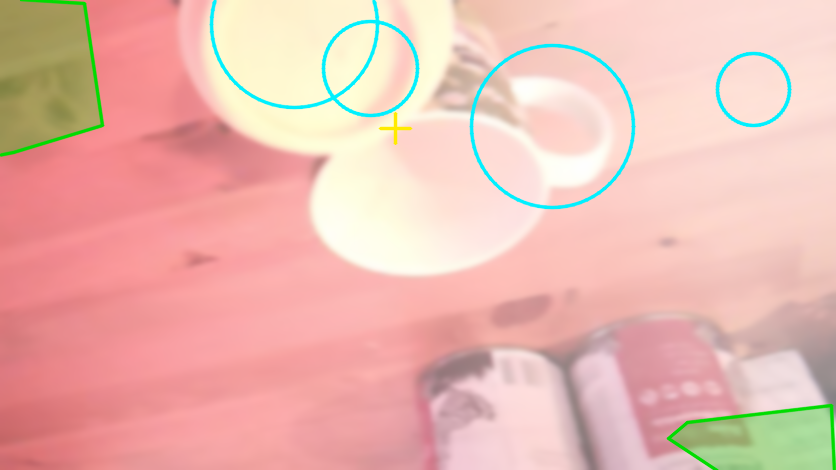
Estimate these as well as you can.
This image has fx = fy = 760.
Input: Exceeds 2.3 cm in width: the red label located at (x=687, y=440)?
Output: Yes
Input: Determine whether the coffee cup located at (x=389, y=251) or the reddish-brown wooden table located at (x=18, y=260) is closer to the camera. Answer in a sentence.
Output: The coffee cup is nearer the lens.
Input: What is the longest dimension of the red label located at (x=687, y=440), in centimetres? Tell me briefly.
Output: Somewhere around 7.7 cm.
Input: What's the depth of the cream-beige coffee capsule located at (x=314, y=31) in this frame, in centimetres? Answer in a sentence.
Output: It's roughly 9.4 cm from the lens.
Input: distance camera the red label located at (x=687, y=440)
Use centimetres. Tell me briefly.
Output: 41.1 cm.
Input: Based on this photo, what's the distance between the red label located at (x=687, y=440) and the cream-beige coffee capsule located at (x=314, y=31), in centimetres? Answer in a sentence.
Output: The distance is about 39.8 cm.
